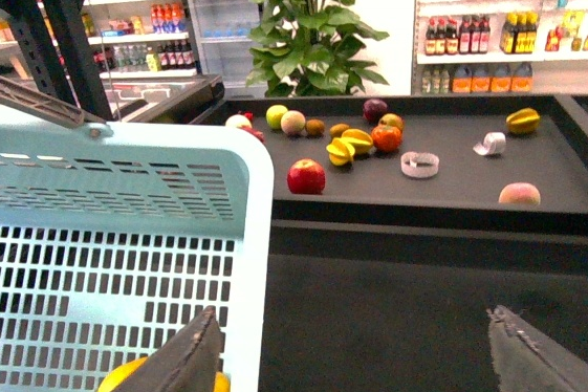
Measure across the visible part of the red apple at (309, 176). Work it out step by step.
Real span ≈ 9.8 cm
Edge pixels: (286, 176), (325, 176)
Span in the image = 325 - 286 = 39 px
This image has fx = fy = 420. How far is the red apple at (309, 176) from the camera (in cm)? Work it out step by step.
Distance from the camera = focal length × real span / span in the image = 420 × 9.8 / 39 = 105.5 cm
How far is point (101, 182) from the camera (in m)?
0.375
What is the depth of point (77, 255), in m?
0.490
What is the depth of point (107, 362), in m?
0.467
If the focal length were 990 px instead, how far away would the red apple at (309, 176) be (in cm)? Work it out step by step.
Distance from the camera = focal length × real span / span in the image = 990 × 9.8 / 39 = 248.8 cm
